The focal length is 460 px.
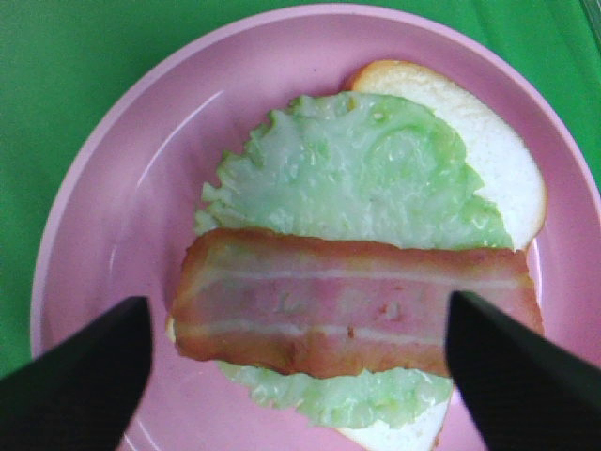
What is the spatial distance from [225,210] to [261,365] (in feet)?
0.17

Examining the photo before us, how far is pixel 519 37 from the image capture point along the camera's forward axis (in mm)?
212

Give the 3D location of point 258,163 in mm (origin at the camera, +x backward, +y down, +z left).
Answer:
(-156, -14, 13)

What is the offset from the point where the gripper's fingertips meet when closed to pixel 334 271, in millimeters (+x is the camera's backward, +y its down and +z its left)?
(-37, -9, -12)

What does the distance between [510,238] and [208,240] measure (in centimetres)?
11.3

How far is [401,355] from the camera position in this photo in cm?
16.2

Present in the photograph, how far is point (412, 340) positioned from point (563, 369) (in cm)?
8.4

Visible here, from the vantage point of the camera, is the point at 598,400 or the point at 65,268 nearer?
the point at 598,400

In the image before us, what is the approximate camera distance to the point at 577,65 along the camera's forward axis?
220 millimetres

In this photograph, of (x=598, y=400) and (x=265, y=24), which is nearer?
(x=598, y=400)

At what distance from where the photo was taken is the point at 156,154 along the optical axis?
0.16m

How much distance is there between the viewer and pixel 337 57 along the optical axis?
0.17 m

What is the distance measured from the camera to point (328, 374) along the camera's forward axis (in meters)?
0.15

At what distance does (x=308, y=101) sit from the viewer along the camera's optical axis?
16.2 cm

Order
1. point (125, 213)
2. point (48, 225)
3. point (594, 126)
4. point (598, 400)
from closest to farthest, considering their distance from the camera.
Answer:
1. point (598, 400)
2. point (48, 225)
3. point (125, 213)
4. point (594, 126)

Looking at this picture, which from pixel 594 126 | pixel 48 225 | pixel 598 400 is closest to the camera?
pixel 598 400

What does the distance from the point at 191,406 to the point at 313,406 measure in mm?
46

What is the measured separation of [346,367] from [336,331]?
1.2 centimetres

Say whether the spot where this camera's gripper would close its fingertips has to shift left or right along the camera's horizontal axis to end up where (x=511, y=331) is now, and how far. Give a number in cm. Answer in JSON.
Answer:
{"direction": "right", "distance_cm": 4.4}

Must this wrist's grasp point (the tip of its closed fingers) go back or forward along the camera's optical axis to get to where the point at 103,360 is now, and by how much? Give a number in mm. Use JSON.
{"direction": "back", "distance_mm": 28}

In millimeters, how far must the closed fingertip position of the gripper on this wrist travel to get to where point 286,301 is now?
32

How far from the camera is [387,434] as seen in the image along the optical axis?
16.5cm

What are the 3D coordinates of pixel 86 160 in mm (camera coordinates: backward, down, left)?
(-139, -13, 63)

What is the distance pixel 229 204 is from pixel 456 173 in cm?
8.5

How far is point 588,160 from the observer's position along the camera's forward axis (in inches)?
8.69

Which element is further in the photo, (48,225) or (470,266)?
(470,266)

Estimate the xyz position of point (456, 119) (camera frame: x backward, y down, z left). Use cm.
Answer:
(-17.5, -3.2, -6.0)
